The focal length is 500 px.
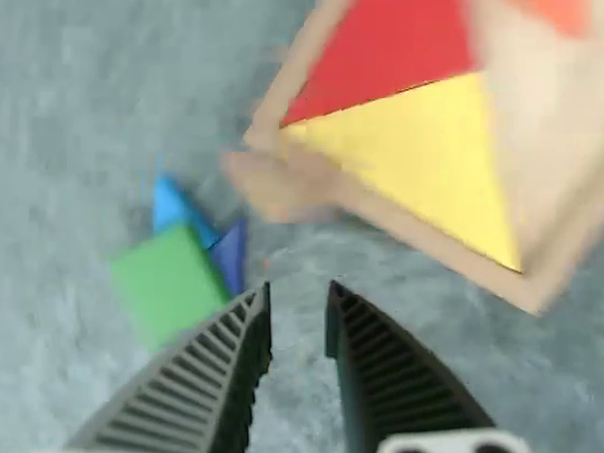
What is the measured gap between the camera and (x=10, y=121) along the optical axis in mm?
212

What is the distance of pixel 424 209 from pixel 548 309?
58 mm

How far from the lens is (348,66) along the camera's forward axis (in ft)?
0.56

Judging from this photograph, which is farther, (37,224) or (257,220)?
(37,224)

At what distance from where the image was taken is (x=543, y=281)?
168 millimetres

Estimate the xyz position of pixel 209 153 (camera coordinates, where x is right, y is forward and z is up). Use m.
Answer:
(-0.035, 0.194, 0.028)

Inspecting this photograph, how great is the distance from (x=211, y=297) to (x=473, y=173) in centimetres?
10.2

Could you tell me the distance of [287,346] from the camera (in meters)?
0.20

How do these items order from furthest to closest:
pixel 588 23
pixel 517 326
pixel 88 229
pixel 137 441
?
pixel 88 229
pixel 517 326
pixel 588 23
pixel 137 441

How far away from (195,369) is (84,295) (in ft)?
0.47

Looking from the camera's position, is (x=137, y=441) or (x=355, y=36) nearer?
(x=137, y=441)

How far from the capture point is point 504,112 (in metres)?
0.17

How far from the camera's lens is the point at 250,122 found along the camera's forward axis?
7.39 inches

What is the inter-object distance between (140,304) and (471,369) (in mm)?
126

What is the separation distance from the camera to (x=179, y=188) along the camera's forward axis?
7.82 inches

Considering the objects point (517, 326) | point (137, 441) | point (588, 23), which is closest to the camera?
point (137, 441)

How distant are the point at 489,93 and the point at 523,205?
0.131 ft

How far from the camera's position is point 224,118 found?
190 millimetres

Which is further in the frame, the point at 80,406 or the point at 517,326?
the point at 80,406

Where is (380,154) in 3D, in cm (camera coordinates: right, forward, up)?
(2.7, 17.2, 2.5)

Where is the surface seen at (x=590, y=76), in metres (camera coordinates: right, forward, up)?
(0.093, 0.159, 0.048)

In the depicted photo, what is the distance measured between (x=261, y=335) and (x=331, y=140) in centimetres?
8.3

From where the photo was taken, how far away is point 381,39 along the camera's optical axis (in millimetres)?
165
